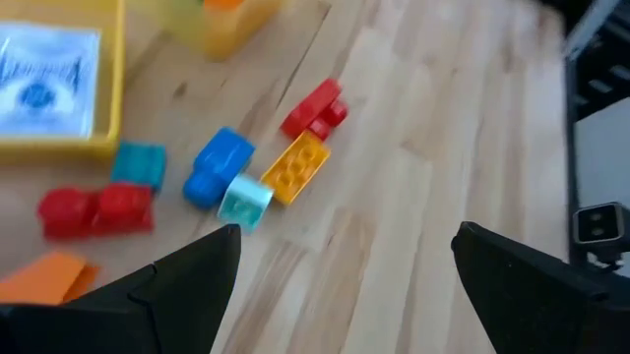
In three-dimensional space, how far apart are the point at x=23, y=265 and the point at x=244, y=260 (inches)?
5.6
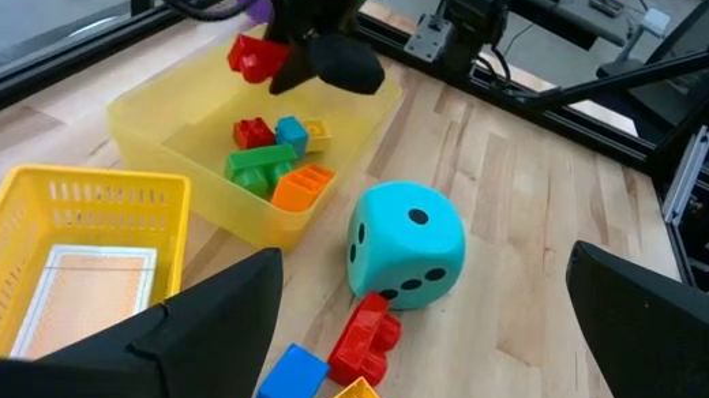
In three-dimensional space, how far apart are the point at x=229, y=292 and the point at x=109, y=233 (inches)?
12.5
